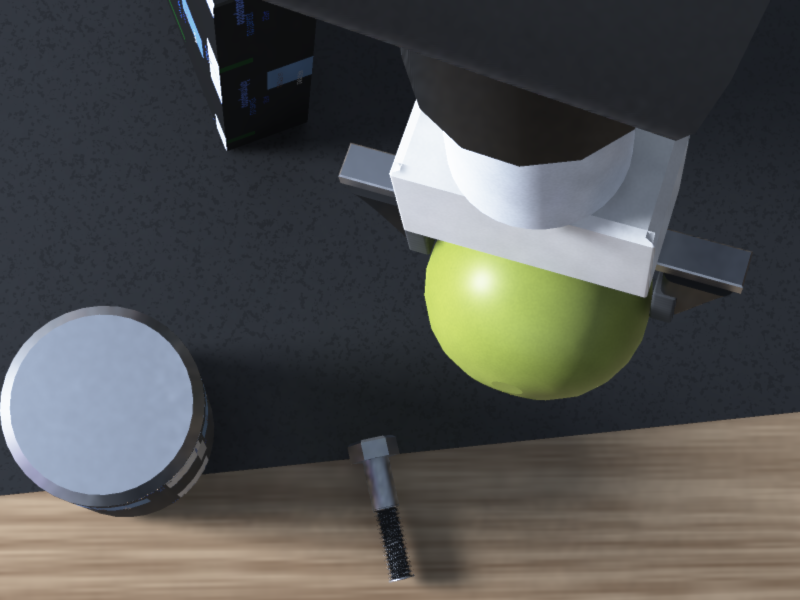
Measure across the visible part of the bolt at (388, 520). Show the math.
Physical span ≈ 6.2 cm
Edges: (370, 438), (402, 579)
Apparent span = √((402 − 370)² + (579 − 438)²) = 145 px
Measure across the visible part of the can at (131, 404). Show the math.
Physical span ≈ 7.3 cm
Edges: (8, 446), (202, 381)
Apparent span = √((202 − 8)² + (446 − 381)²) = 205 px
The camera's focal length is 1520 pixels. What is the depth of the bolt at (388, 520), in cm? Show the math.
Depth = focal length × physical span / apparent span = 1520 × 6.2 / 145 = 65.0 cm
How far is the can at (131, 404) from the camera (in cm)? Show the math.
Depth = focal length × physical span / apparent span = 1520 × 7.3 / 205 = 54.1 cm
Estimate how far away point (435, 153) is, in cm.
39.8
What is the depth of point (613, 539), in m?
0.671
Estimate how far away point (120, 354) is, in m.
0.556
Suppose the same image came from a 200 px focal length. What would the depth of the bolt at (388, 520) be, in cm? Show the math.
Depth = focal length × physical span / apparent span = 200 × 6.2 / 145 = 8.6 cm
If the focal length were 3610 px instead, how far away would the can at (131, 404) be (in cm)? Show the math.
Depth = focal length × physical span / apparent span = 3610 × 7.3 / 205 = 128.6 cm
